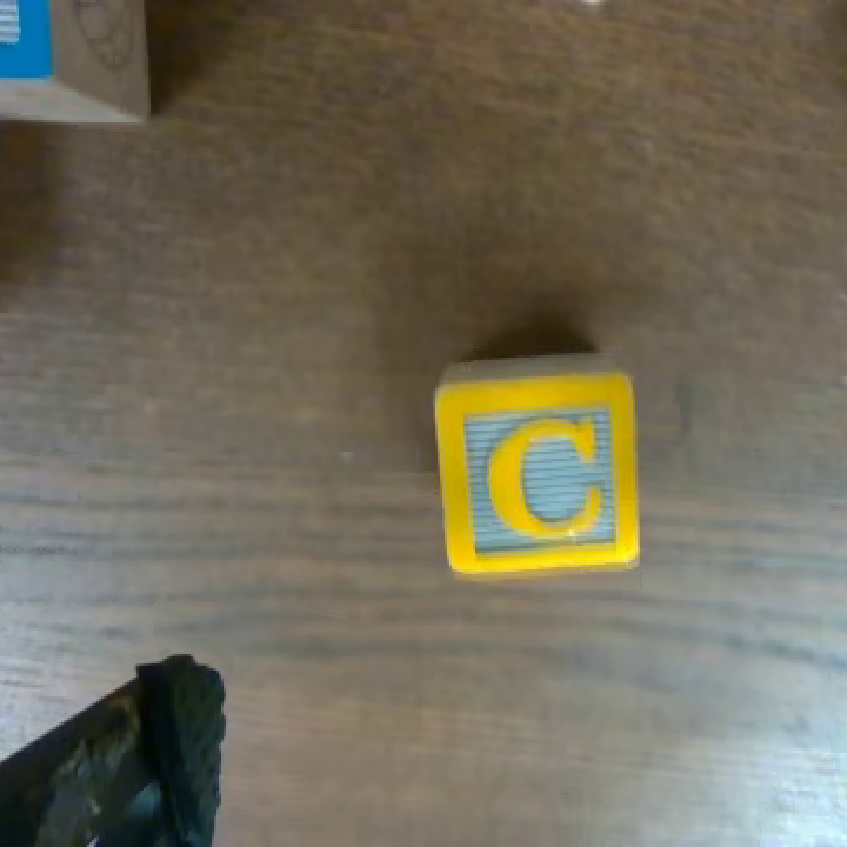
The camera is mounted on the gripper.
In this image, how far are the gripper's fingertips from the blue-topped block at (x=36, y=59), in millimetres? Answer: ~107 mm
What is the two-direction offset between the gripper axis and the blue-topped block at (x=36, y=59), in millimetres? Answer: 67 mm left, then 72 mm up
